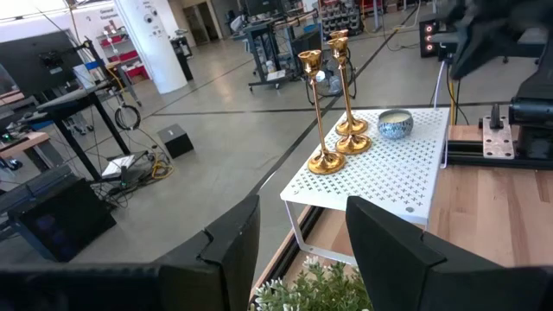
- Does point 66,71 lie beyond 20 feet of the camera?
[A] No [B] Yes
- [A] No
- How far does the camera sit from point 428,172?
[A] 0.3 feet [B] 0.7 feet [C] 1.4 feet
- [C] 1.4 feet
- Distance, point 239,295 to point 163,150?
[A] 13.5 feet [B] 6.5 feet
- [A] 13.5 feet
